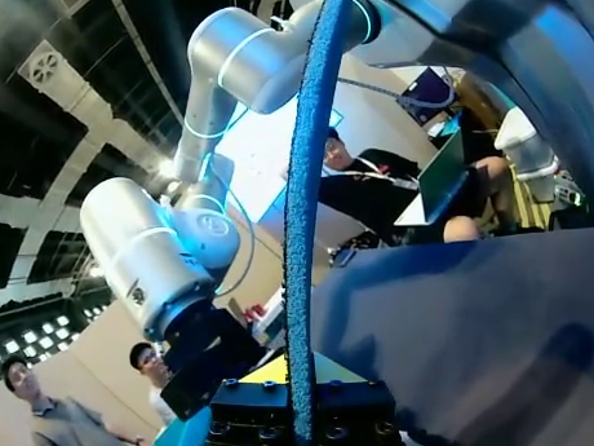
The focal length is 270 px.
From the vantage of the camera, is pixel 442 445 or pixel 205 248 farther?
pixel 205 248

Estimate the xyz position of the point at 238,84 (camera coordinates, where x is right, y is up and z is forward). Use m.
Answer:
(-0.083, 0.198, 0.347)

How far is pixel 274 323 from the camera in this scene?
68.11 inches

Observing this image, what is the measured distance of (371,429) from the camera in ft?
0.195

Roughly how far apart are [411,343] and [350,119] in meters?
2.225

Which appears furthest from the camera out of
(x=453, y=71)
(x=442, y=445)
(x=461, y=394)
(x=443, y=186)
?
(x=453, y=71)

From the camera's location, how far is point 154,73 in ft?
11.616

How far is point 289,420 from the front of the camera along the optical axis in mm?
66

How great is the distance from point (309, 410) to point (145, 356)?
5.566 feet

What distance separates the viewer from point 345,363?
45.2cm

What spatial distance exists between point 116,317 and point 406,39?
2880mm

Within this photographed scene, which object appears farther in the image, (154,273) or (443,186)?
(443,186)

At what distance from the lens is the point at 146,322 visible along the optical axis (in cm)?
20.6

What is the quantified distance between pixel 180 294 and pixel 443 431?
29.2 centimetres

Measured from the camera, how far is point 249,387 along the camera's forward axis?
0.246 ft

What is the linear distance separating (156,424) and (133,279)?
8.180ft

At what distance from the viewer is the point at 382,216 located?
4.538 ft

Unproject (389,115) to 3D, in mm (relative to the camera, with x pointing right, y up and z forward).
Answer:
(850, 1019, 2321)

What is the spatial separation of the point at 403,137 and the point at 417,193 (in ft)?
4.144

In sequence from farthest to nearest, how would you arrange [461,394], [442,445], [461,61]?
[461,61] → [461,394] → [442,445]

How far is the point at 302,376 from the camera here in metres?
0.069

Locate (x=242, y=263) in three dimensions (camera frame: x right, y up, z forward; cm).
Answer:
(-46.6, -33.5, 226.7)

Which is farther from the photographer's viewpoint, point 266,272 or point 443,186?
point 266,272
